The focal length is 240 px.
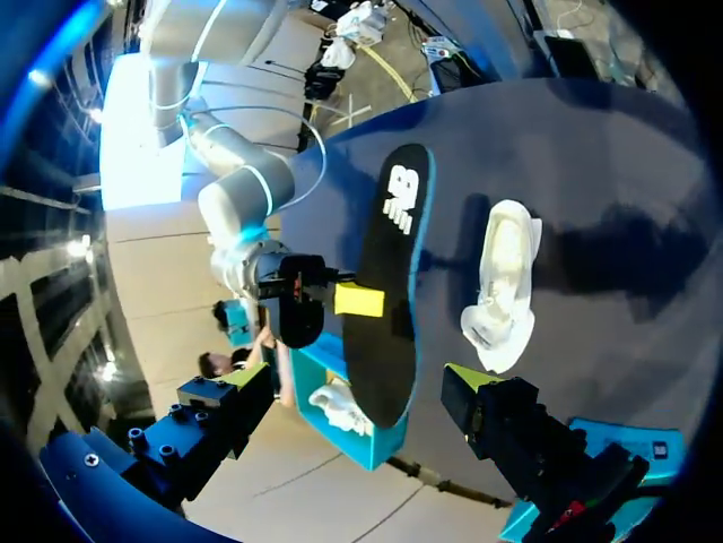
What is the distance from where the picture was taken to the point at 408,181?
17.7cm

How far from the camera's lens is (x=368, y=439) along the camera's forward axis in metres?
0.63

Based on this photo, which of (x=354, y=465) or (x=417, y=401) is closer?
(x=417, y=401)

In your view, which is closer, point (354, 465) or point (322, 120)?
point (354, 465)

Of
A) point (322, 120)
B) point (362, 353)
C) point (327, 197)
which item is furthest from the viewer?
point (322, 120)

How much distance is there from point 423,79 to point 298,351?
1.69 meters

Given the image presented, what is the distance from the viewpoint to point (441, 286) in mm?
473

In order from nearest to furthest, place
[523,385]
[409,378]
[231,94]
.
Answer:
[523,385] → [409,378] → [231,94]

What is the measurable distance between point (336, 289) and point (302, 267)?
0.07 m

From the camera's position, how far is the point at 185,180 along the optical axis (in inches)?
55.47

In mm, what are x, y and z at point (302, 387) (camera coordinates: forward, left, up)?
(749, 198, -381)

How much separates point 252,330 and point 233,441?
6.146 feet

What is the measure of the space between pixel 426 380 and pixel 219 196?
0.56 metres

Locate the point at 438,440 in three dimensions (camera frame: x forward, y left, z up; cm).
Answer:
(49.6, -20.8, -42.8)

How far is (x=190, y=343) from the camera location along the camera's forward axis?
191.0 centimetres

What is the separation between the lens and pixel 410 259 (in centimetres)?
17.2

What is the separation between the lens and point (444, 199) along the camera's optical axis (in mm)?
443

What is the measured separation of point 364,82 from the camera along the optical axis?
4.843 feet

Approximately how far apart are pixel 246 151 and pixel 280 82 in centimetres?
217.0

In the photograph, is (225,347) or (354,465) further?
(225,347)

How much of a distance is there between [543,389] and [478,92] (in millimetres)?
600

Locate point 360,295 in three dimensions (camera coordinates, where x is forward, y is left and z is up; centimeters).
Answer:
(19.7, -0.1, -1.5)

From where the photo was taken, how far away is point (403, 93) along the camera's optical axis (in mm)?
1249
